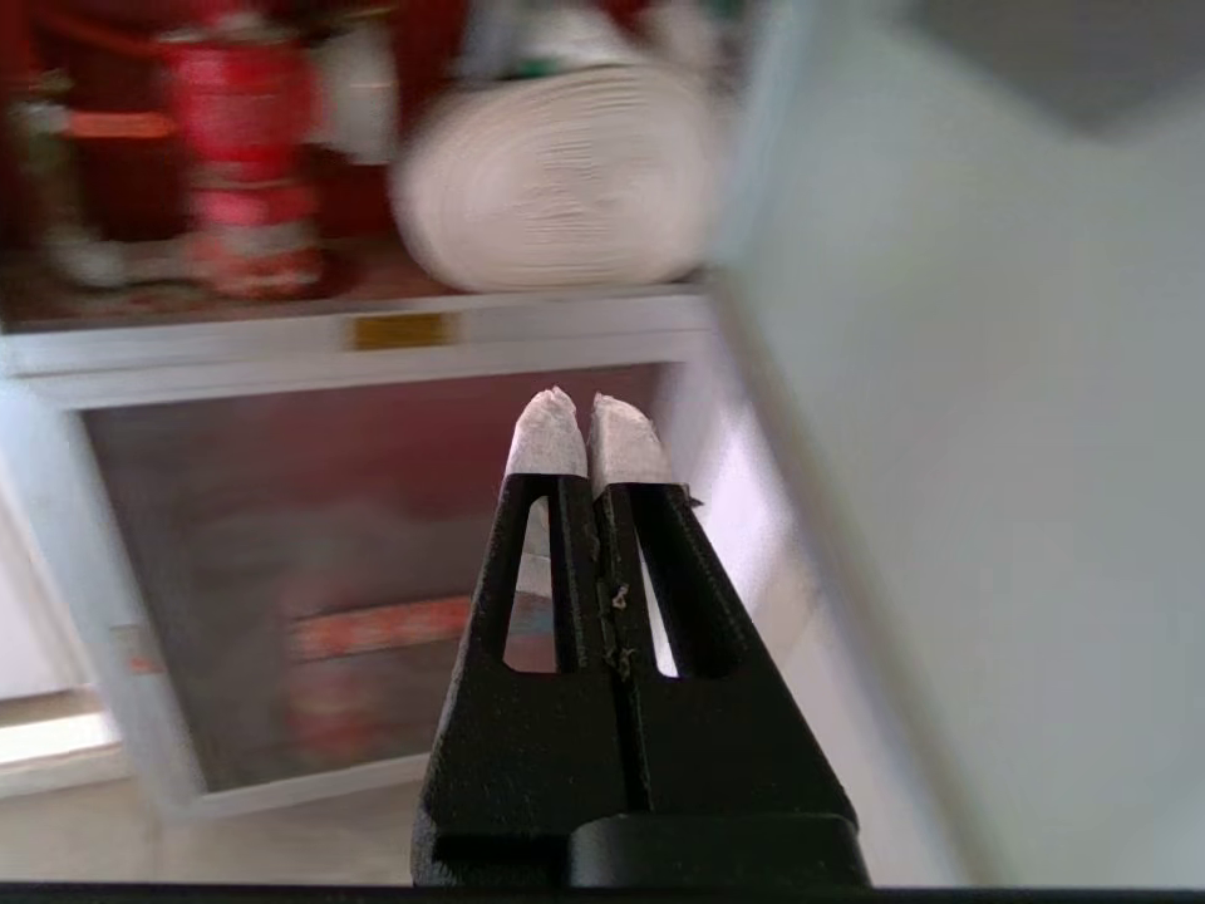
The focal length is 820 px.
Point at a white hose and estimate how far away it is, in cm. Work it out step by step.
Pixel: (557, 167)
Edge pixels: (393, 187), (715, 170)
Apparent size = √((715 − 393)² + (187 − 170)²) = 322 px
Real size ≈ 26.9 cm
Distance = focal length × real size / apparent size = 820 × 26.9 / 322 = 68.5 cm
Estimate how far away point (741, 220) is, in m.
0.67
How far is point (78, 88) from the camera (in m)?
0.60
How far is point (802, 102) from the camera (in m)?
0.58
